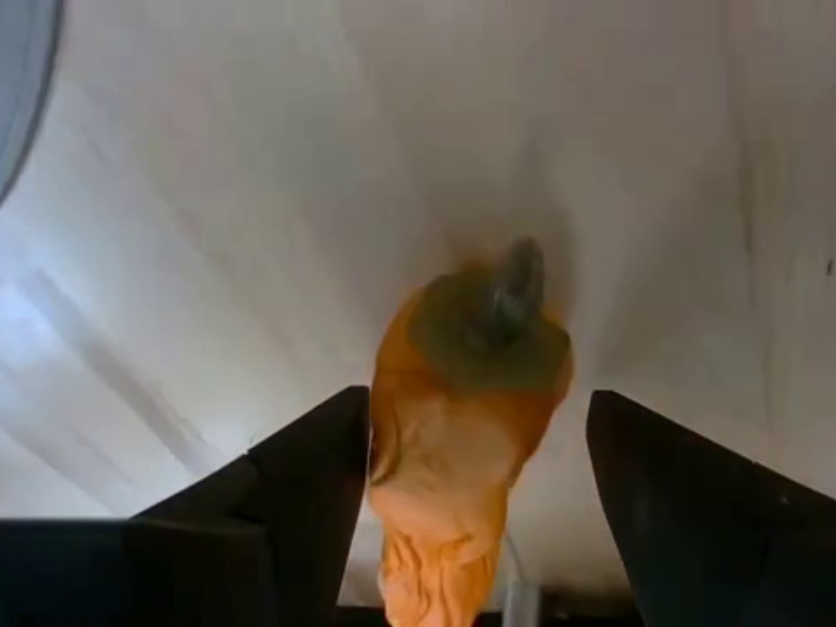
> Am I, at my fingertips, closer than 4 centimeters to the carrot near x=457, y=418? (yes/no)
yes
